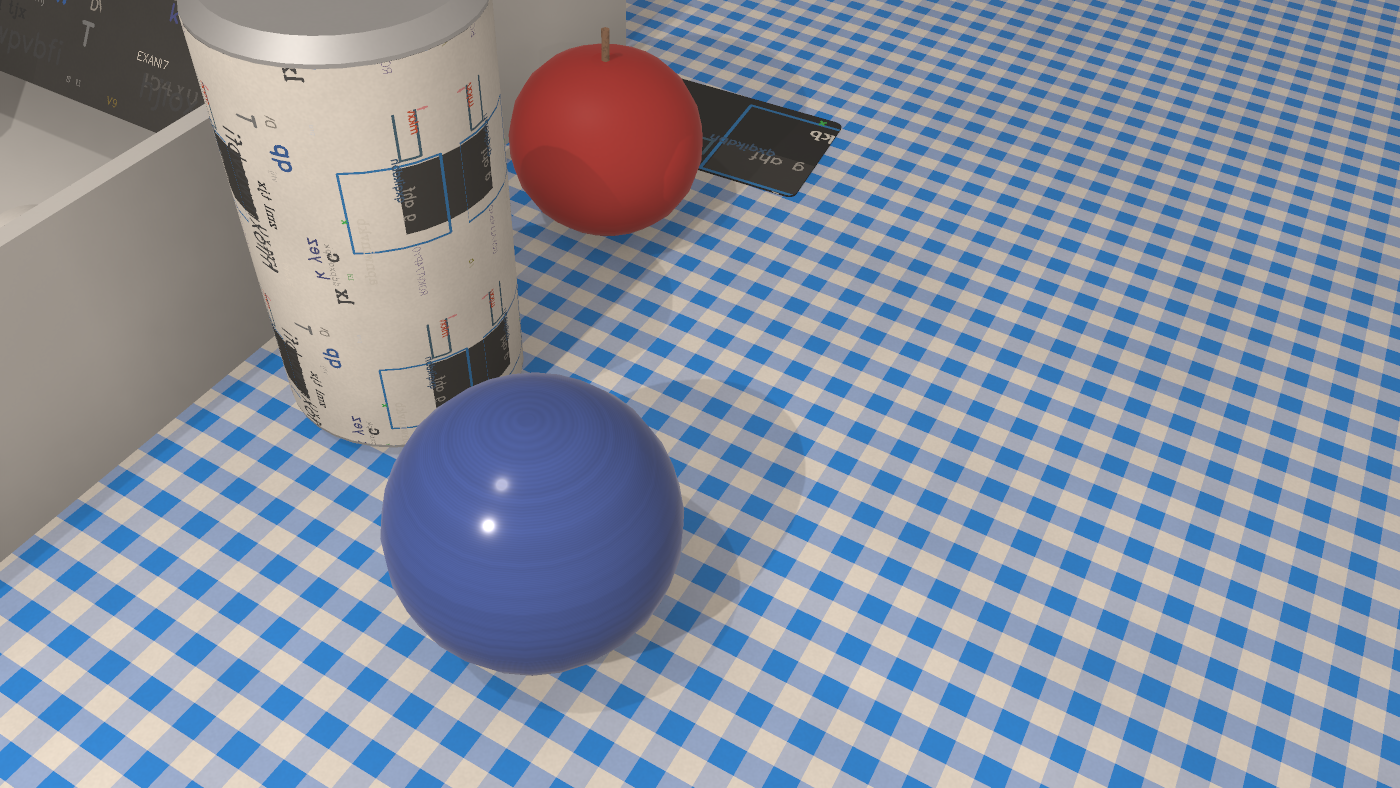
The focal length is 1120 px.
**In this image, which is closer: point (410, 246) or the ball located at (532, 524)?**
ball located at (532, 524)

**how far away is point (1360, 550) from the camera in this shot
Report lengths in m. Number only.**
0.300

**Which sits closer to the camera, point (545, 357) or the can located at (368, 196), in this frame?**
can located at (368, 196)

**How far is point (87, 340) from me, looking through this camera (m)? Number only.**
0.275

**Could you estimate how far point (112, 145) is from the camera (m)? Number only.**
0.396

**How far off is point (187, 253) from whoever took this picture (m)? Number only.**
0.294

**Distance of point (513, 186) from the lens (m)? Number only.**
0.396

